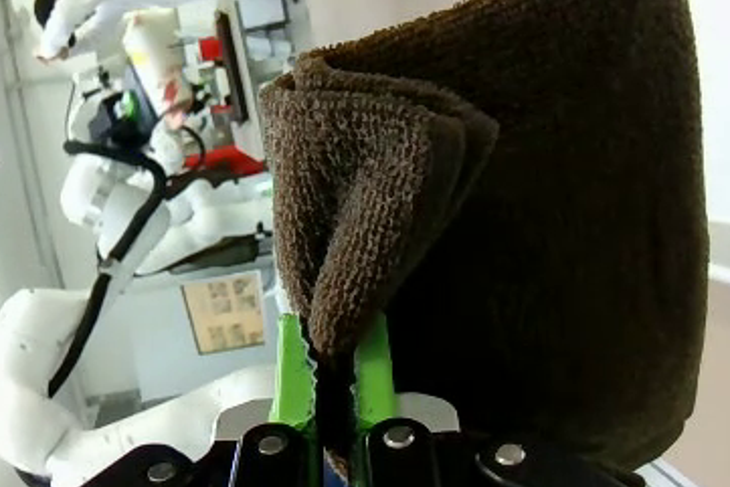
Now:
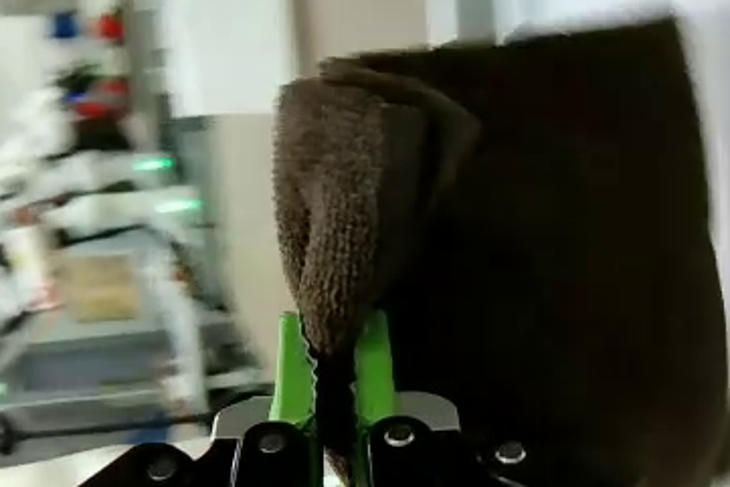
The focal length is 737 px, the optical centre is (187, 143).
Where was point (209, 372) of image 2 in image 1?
hidden
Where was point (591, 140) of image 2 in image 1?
moved
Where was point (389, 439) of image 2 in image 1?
on the gripper
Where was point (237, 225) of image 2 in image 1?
hidden
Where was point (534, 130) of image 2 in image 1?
moved
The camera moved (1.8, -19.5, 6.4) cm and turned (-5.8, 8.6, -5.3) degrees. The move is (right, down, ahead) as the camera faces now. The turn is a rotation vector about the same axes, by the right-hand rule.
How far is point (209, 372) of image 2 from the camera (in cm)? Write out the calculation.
Match in image 1: hidden, so can't triangulate
Depth by eye ≈ 254.9 cm
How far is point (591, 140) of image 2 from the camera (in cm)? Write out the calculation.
Match in image 1: it moved, so can't triangulate
Depth by eye ≈ 13.6 cm
